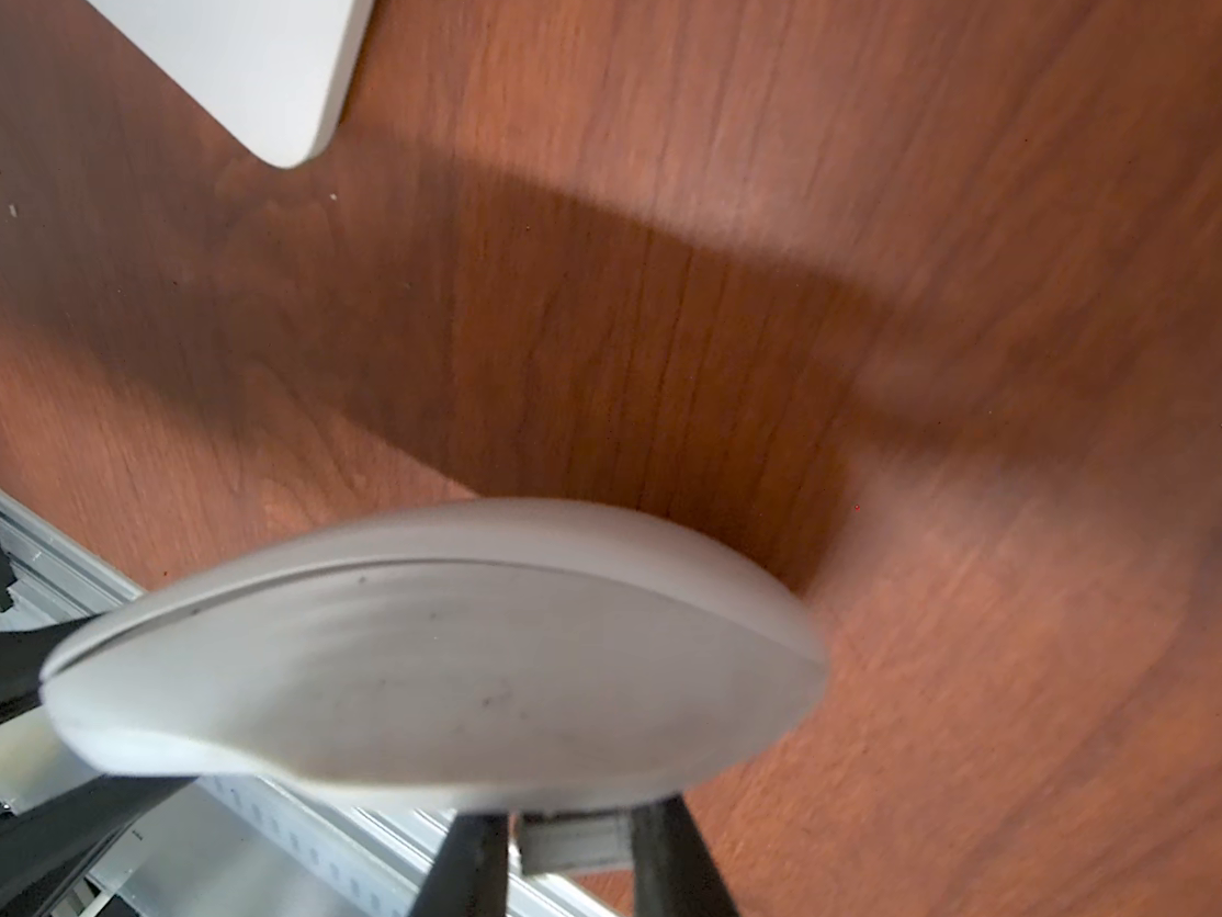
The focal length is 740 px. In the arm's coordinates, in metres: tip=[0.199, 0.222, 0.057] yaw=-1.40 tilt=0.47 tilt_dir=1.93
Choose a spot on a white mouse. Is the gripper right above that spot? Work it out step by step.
White mouse: at (500, 651)
Spot straight below the gripper: (585, 820)
Error right in the picture: about -0.011 m
Error up in the picture: about 0.023 m
Picture right, in the arm's axes = (cos(yaw), sin(yaw)) = (cos(-1.40), sin(-1.40)) = (0.170, -0.985)
Picture up, in the arm's axes = (-sin(yaw), cos(yaw)) = (0.985, 0.170)
Move = error right * picture right + error up * picture up = -0.011 * (0.170, -0.985) + 0.023 * (0.985, 0.170) = (0.021, 0.015) m
Target = tip + move = (0.199, 0.222) + (0.021, 0.015) = (0.220, 0.237) m
Distance to move = sqrt(0.021^2 + 0.015^2) = 0.026 m
Lined up (within 0.02 m)? 0.026 >= 0.02, so no
